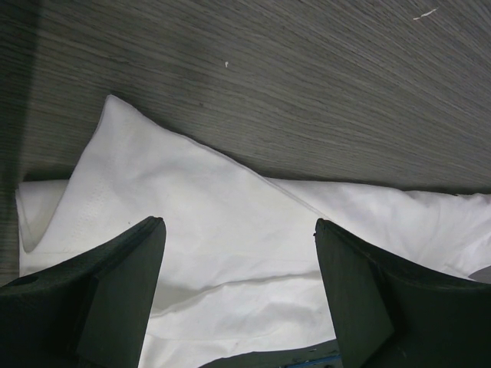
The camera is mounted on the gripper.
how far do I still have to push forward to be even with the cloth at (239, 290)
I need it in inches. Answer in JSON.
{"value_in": 1.1}
